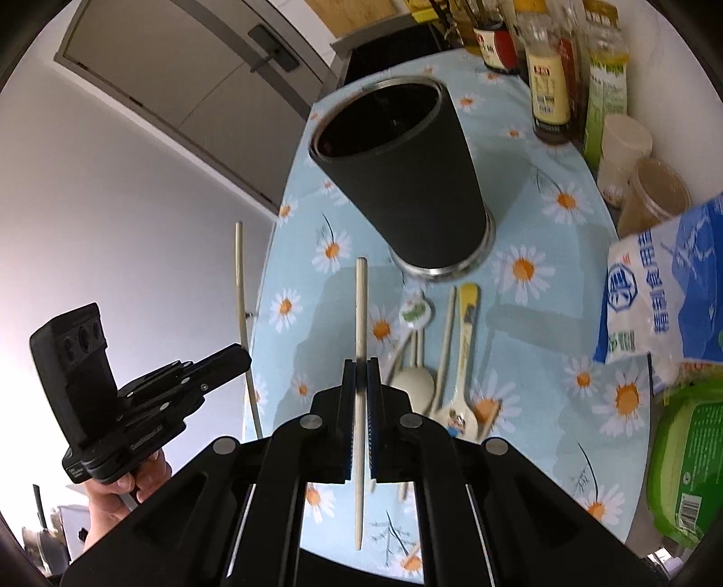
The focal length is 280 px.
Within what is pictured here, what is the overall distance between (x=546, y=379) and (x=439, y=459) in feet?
0.62

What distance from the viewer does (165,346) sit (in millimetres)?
1108

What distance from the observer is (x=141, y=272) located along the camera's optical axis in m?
1.03

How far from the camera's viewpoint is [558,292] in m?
0.20

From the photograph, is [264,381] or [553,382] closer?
[553,382]

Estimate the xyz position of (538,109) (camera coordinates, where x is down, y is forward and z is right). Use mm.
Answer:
(-218, 211, 207)

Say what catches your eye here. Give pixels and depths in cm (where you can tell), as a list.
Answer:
- green packet (687,470)
- blue-white salt bag (669,294)
- door (181,72)
- daisy tablecloth (533,343): 20.4 cm

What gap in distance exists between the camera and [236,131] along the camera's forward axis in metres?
1.16

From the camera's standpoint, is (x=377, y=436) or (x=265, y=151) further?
(x=265, y=151)

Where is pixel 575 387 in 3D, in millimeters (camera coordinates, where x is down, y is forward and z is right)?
(74, 171, 182)

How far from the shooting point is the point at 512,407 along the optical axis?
0.20 metres

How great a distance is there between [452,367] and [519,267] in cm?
11.5

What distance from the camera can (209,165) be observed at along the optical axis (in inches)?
52.95

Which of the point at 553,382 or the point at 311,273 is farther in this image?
the point at 311,273

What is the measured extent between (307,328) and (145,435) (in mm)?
245

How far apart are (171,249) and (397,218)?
1418 millimetres

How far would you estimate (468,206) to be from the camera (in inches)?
8.00

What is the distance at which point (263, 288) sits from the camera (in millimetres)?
411
